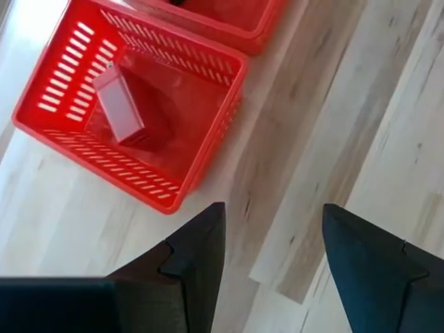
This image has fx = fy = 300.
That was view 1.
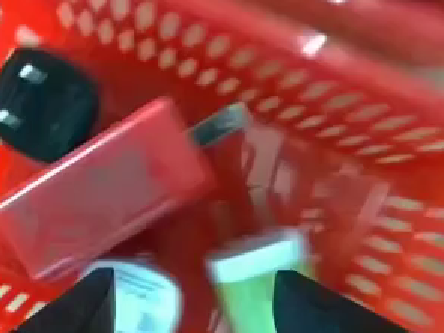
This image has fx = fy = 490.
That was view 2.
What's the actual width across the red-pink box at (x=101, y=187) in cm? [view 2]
~2.6 cm.
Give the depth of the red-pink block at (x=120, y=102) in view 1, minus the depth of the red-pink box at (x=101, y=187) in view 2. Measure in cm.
9.4 cm.
